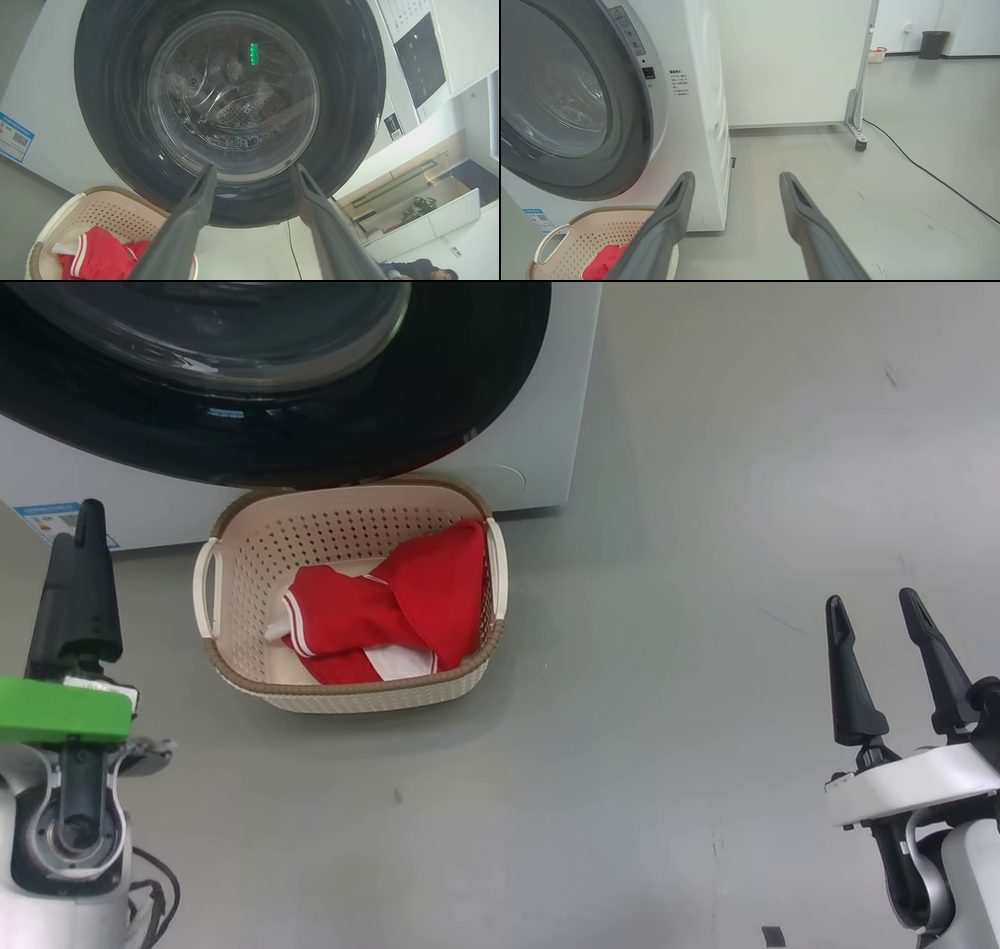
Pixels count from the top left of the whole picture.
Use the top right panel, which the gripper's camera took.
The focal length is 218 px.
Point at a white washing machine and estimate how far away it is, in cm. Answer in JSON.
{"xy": [706, 110], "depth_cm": 41.6}
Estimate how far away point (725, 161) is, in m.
0.71
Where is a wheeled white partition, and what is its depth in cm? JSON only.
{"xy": [790, 62], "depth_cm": 87.4}
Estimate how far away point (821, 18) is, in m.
0.78
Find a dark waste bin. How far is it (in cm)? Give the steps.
Position in the image: (931, 44)
Endpoints: (921, 42), (944, 46)
Apparent size = √((944 - 921)² + (46 - 42)²) = 23 px
Physical size ≈ 23.7 cm
Depth = focal length × physical size / apparent size = 218 × 23.7 / 23 = 224.6 cm
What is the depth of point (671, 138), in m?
0.43
